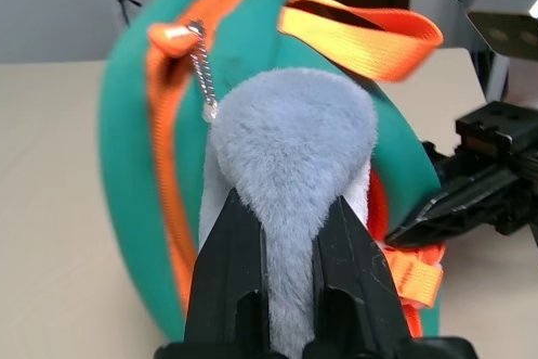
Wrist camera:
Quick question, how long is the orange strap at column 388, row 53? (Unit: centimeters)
Somewhere around 6.9 cm.
